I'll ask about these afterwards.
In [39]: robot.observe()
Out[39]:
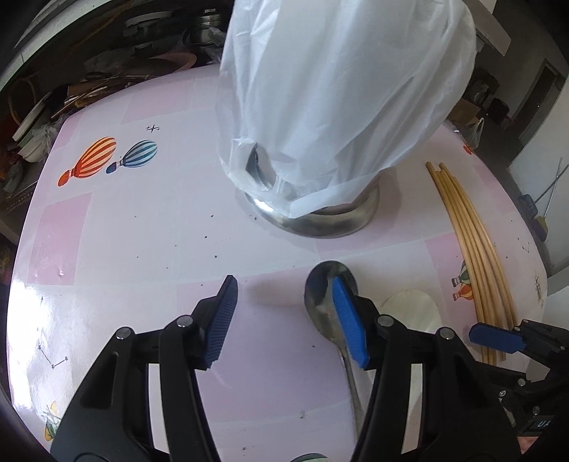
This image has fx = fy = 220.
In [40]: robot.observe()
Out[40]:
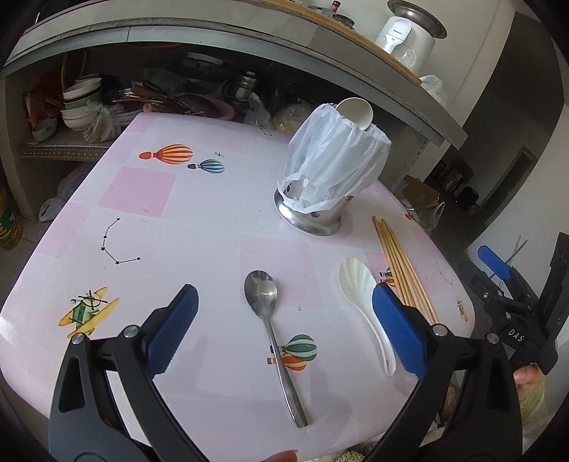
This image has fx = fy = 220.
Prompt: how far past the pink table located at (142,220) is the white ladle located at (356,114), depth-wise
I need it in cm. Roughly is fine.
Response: 5

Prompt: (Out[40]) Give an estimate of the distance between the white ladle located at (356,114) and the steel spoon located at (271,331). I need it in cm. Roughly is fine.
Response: 30

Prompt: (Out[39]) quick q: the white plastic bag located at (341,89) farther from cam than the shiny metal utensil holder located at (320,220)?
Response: No

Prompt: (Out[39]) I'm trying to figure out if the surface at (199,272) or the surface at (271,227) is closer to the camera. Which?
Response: surface at (199,272)

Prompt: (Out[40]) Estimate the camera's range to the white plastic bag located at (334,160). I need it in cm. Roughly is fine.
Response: 23

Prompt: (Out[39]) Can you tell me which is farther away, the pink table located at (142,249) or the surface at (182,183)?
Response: surface at (182,183)

